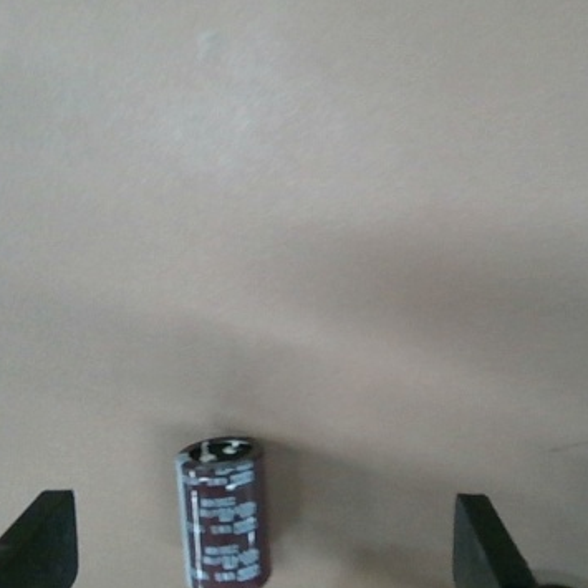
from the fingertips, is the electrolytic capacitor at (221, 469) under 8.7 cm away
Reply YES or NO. YES
